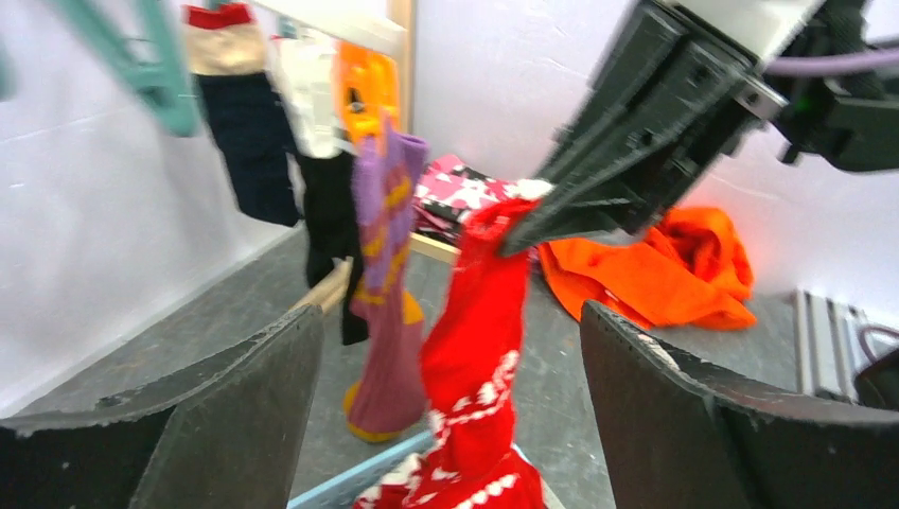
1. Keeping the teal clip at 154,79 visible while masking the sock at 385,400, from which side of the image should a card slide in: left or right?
right
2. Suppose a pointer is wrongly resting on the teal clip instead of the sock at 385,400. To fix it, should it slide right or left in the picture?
right
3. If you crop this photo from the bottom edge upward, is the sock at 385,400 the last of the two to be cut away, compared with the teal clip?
no
